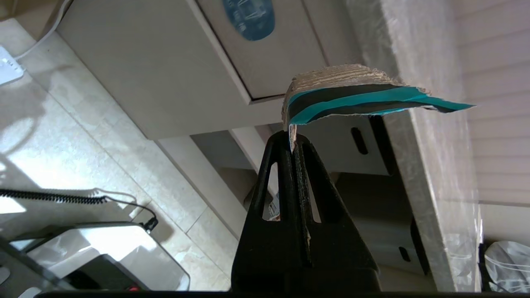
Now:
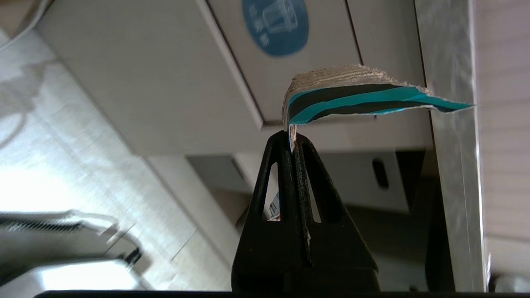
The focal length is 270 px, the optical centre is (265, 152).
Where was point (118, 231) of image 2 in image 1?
[136, 207]
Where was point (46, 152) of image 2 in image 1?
[72, 138]
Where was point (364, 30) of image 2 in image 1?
[315, 14]
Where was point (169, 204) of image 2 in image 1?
[180, 183]
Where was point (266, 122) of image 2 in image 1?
[254, 98]
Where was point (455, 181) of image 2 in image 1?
[397, 133]
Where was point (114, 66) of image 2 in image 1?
[124, 58]
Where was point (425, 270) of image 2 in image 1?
[410, 230]
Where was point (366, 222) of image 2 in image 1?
[360, 192]
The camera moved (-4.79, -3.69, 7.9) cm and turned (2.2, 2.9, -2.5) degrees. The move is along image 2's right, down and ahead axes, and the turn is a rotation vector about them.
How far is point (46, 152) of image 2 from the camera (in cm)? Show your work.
In image 1: (72, 138)
Lens distortion: small
With the camera's turn undone = (72, 138) rotated by (-2.2, -2.9, 2.5) degrees = (52, 139)
Disparity in y = 139 - 152 = -13 px
Pixels from centre = 139 - 152 = -13 px
Depth = (focal length · move down - pixels from centre · move ahead) / disparity = (270 · (-3.69) - (-13) · 7.9) / (-13) = (-996.3 - (-102.7)) / (-13) = -893.6 / (-13) = 68.7 cm
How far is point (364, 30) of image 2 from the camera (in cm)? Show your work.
In image 1: (315, 14)
Lens distortion: small
With the camera's turn undone = (315, 14) rotated by (-2.2, -2.9, 2.5) degrees = (306, 30)
Disparity in x = 306 - 364 = -58 px
Pixels from centre = 306 - 265 = 41 px
Depth = (focal length · move right - pixels from centre · move ahead) / disparity = (270 · (-4.79) - 41 · 7.9) / (-58) = (-1293.3 - 323.9) / (-58) = -1617.2 / (-58) = 27.9 cm
